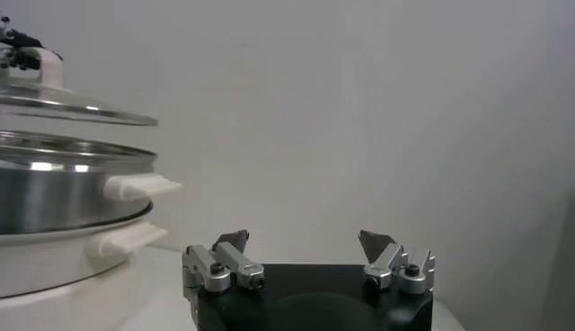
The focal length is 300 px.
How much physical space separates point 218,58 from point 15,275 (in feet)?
1.673

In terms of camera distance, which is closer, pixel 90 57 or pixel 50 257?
pixel 50 257

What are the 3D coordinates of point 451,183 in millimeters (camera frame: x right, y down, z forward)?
(333, 35, 606)

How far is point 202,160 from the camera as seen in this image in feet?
2.118

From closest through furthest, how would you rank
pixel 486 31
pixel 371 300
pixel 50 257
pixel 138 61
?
pixel 371 300
pixel 50 257
pixel 486 31
pixel 138 61

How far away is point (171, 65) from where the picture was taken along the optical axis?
0.643m

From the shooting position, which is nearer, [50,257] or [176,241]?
[50,257]

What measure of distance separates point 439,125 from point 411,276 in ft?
1.751

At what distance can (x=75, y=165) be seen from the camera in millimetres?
271

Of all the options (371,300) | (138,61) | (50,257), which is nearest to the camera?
(371,300)

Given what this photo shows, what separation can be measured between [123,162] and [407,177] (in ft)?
1.702

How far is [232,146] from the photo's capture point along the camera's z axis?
2.098 feet

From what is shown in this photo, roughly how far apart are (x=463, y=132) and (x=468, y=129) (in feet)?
0.042

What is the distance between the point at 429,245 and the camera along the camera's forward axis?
61.5cm

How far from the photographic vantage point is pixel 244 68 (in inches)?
24.85

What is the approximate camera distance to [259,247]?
0.643 metres

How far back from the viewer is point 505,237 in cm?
60.1

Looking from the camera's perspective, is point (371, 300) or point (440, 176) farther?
point (440, 176)

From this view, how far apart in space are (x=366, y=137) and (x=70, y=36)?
69.7cm

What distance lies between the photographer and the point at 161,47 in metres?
0.643

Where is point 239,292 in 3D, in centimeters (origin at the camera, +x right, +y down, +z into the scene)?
(-2.5, 6.0, 14.0)

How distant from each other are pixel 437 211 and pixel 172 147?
585 millimetres

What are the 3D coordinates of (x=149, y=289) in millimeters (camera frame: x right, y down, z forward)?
(-233, 201, 481)
